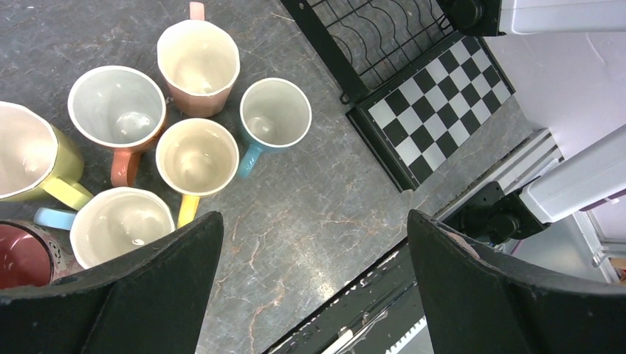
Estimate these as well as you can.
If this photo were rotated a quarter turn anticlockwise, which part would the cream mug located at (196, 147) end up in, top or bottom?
bottom

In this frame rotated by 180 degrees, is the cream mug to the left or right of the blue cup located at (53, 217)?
left

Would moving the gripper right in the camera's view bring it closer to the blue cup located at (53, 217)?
no

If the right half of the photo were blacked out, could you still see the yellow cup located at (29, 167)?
yes

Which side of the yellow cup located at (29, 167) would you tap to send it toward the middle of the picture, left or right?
left

